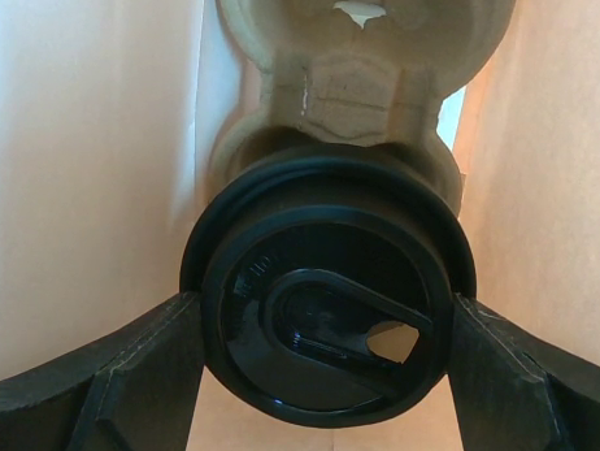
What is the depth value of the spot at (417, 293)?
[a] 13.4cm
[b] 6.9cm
a
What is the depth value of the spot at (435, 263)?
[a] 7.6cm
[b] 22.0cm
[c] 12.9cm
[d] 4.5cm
c
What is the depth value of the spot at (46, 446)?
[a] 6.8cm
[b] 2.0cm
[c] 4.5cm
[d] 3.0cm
a
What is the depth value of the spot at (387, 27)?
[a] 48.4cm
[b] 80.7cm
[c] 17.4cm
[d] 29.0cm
c
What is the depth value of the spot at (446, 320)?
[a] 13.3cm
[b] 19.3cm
a
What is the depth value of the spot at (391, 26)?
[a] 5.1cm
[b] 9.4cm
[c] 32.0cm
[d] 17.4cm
d
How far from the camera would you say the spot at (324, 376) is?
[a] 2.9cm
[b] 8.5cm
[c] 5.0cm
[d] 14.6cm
d
